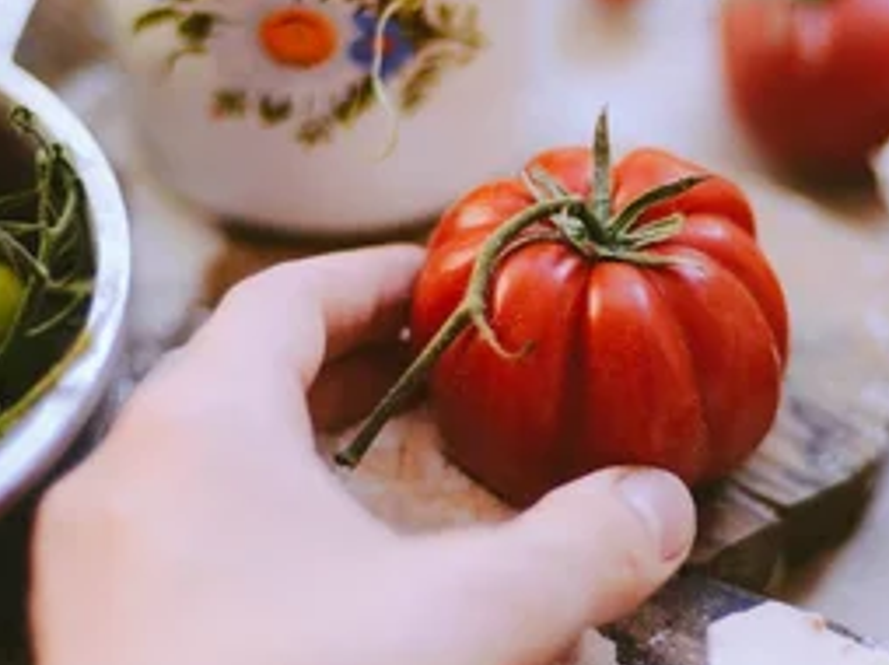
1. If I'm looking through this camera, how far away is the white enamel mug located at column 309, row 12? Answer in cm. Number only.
57.2
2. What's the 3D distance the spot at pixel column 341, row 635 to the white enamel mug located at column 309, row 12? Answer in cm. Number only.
15.4
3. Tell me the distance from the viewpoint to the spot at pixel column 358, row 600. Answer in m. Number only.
0.463
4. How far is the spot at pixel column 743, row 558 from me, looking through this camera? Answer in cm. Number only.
54.8
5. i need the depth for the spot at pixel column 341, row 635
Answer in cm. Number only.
45.8
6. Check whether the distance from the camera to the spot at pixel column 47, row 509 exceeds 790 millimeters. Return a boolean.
false
